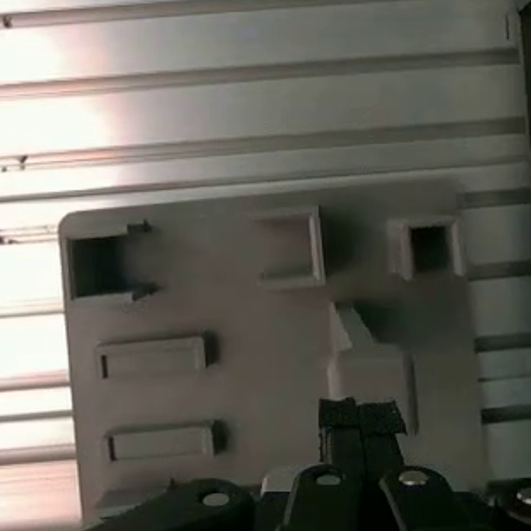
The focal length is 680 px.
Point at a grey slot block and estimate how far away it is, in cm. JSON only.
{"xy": [122, 360], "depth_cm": 35.3}
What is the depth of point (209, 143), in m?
0.376
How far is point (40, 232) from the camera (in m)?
0.374
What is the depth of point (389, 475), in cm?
11.6
